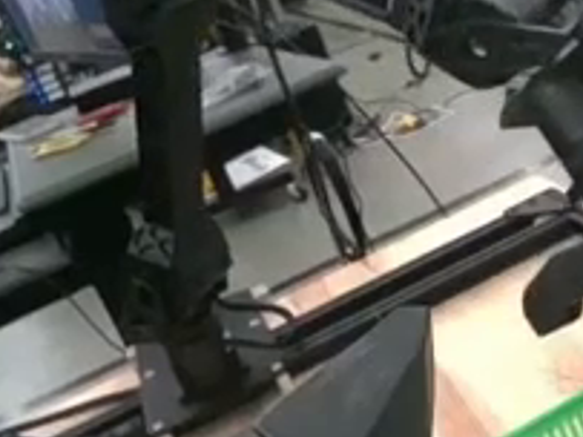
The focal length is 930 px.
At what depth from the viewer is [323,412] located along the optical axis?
79 mm

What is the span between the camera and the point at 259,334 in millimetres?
860

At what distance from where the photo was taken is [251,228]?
3601 mm

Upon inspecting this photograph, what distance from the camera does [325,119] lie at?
135.6 cm

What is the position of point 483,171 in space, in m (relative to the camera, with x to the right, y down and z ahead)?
(0.701, -0.171, 3.324)

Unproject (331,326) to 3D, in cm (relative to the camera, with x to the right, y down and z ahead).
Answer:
(4.1, 9.9, 87.7)

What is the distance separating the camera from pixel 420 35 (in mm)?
538

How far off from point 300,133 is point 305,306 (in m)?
0.449

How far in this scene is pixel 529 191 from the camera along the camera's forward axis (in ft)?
3.188

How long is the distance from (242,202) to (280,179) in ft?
0.550

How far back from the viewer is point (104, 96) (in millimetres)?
1626

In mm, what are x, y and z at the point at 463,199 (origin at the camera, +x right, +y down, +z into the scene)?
(604, -64, 3210)

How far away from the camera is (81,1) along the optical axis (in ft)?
3.739

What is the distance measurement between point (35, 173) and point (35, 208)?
5.34 inches

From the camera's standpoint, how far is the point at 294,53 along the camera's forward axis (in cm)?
142.8
